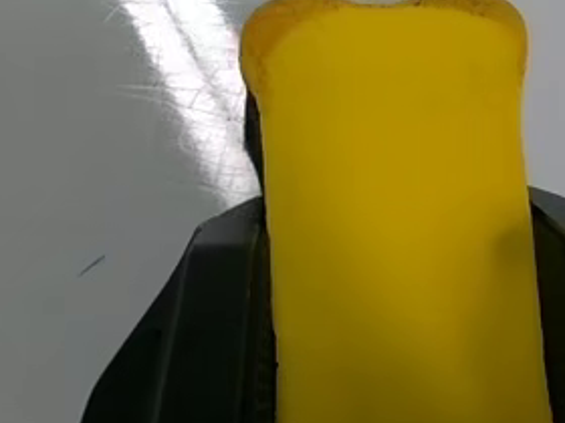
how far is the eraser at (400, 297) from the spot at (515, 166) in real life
approx. 2.1 centimetres
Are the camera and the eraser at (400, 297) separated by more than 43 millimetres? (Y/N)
Y
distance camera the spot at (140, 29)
approx. 11.8 centimetres
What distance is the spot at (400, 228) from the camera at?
approx. 8.0 centimetres
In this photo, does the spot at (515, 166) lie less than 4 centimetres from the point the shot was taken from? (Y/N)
N
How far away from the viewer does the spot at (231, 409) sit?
approx. 6.3 centimetres
